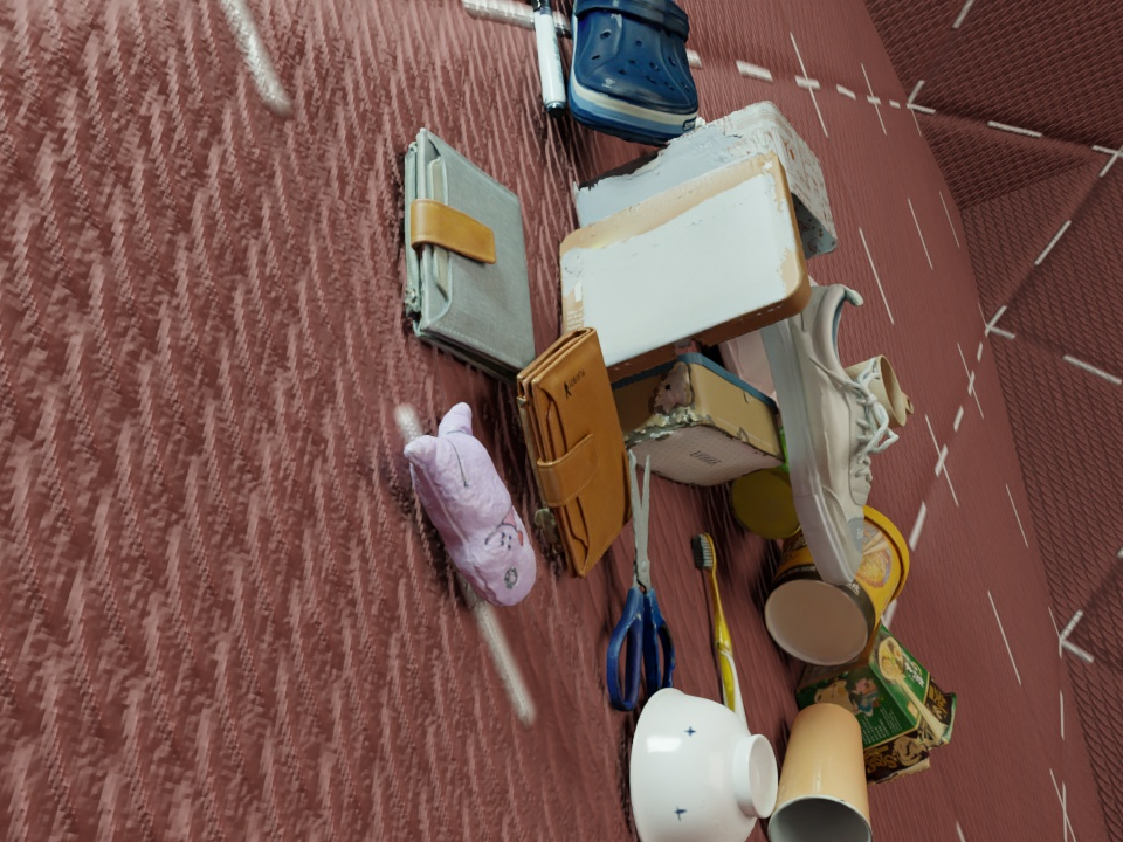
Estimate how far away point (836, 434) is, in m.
0.817
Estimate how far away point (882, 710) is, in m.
0.923
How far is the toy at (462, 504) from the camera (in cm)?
56.6
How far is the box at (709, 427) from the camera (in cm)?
82.0
